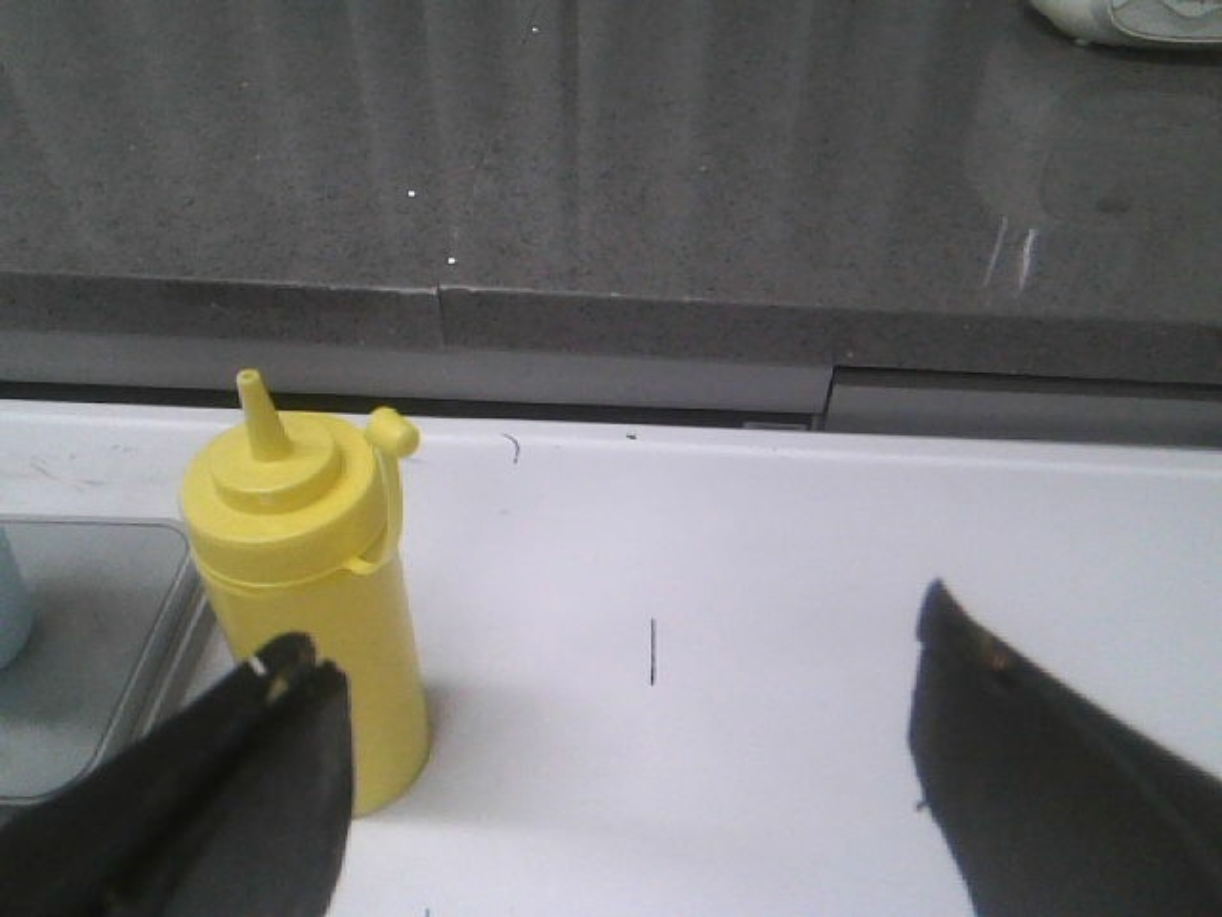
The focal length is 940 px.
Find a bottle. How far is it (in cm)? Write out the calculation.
Pixel: (294, 495)
Opposite edges: (208, 595), (403, 588)
Apparent size = √((403 − 208)² + (595 − 588)²) = 195 px
Actual size ≈ 6.1 cm
Depth = focal length × actual size ÷ apparent size = 940 × 6.1 ÷ 195 = 29.4 cm
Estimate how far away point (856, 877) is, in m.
0.364
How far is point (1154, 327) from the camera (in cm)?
49.5
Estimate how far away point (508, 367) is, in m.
0.546
